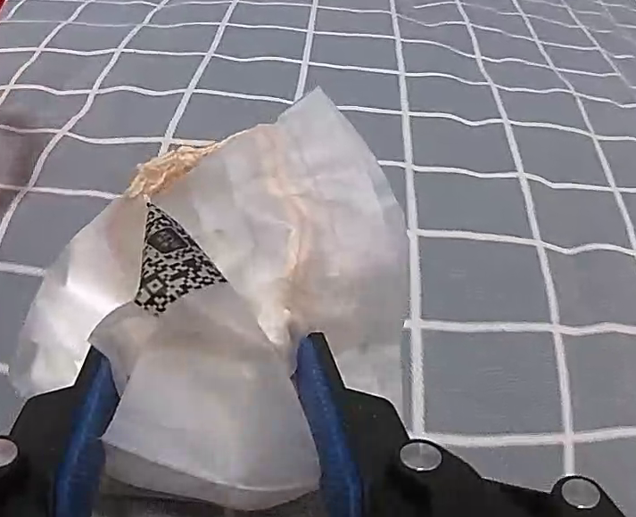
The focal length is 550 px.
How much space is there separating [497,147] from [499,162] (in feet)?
0.035

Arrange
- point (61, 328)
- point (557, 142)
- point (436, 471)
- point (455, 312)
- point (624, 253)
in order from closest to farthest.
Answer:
1. point (436, 471)
2. point (61, 328)
3. point (455, 312)
4. point (624, 253)
5. point (557, 142)

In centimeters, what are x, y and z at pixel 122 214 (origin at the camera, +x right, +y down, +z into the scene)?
(-4.5, -1.0, 12.0)

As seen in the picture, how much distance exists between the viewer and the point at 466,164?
0.225m

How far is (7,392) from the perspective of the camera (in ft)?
0.477

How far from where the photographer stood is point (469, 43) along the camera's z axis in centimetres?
30.5

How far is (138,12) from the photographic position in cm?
30.2

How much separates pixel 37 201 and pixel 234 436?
0.145 metres

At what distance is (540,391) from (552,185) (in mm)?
98

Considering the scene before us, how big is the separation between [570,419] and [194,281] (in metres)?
0.128

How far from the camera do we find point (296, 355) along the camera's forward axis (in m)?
0.099

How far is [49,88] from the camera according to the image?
24.1cm

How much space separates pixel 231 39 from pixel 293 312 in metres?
0.226

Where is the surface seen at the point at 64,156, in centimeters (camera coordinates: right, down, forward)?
(-10.5, -4.2, 20.9)

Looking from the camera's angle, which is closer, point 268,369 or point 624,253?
point 268,369

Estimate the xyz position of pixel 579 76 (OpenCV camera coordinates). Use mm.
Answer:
(162, -104, 292)

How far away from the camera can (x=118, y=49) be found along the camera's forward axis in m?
0.269

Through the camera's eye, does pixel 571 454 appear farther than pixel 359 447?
Yes

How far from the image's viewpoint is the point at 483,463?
146 millimetres

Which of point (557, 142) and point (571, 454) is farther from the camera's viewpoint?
point (557, 142)

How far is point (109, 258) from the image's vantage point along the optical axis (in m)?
0.109

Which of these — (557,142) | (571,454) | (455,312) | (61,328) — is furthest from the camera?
(557,142)
